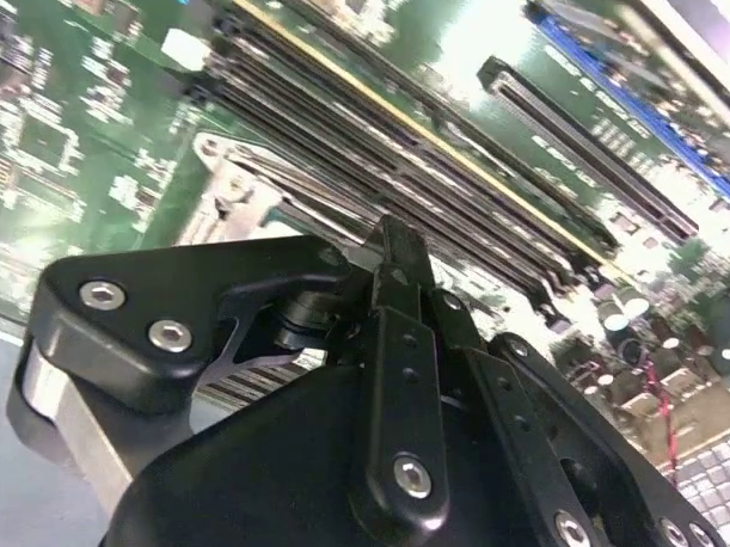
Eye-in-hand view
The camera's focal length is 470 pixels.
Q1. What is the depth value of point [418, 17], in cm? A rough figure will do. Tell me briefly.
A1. The estimated depth of point [418, 17] from the camera is 13 centimeters.

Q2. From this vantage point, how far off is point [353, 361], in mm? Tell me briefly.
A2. From the viewpoint of this photo, point [353, 361] is 95 millimeters away.

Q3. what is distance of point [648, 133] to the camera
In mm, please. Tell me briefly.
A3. The z-distance from the camera to point [648, 133] is 148 millimeters.

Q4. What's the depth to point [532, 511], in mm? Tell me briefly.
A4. The z-distance from the camera to point [532, 511] is 65 millimeters.

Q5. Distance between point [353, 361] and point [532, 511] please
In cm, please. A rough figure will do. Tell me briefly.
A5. The 3D distance between point [353, 361] and point [532, 511] comes to 4 centimeters.

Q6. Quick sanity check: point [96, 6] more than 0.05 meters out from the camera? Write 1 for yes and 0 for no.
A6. 1

